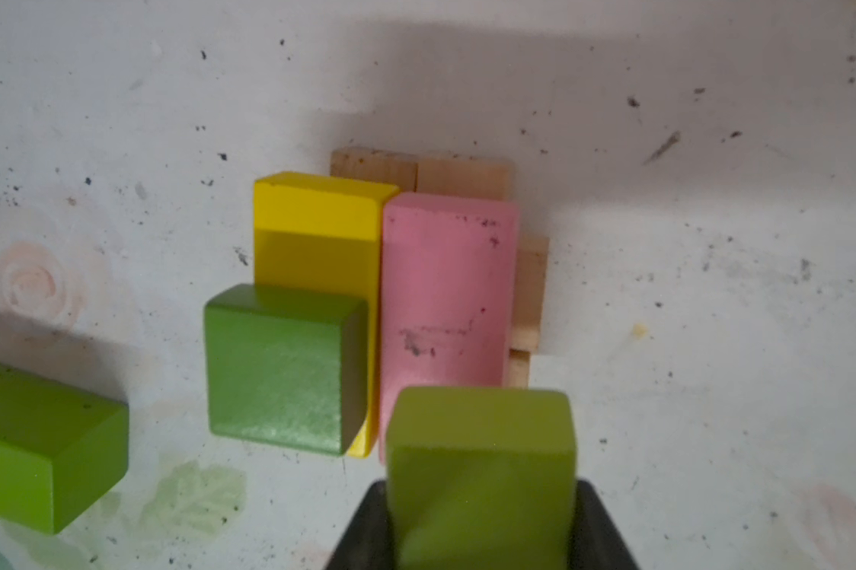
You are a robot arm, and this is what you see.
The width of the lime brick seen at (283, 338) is 0.033m.
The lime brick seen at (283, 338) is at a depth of 0.102m.
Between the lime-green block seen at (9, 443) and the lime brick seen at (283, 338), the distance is 0.134m.
